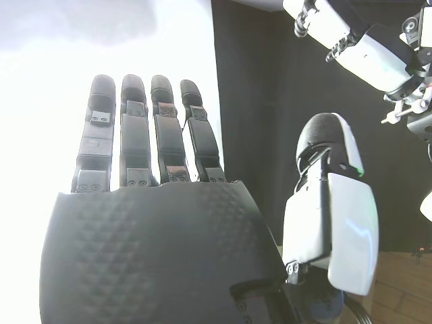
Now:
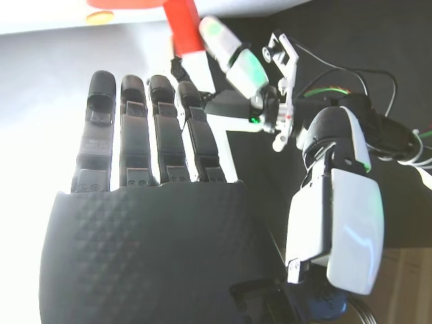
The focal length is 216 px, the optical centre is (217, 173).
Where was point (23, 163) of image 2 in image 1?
[13, 97]
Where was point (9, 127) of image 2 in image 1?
[4, 53]
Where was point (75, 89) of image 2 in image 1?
[84, 33]
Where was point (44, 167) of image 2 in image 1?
[36, 106]
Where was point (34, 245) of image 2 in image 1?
[9, 190]
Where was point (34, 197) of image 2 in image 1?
[18, 137]
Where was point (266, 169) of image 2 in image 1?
[250, 161]
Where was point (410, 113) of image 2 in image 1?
[385, 128]
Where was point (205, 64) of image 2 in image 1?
[212, 45]
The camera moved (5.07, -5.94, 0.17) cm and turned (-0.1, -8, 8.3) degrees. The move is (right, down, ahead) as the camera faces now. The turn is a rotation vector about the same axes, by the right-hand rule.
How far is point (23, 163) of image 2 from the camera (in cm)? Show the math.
Match in image 1: (13, 97)
Lens distortion: too large to triangulate
Depth by eye: about 35.9 cm
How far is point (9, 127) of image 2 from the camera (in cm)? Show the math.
Match in image 1: (4, 53)
Lens distortion: too large to triangulate
Depth by eye: about 34.1 cm
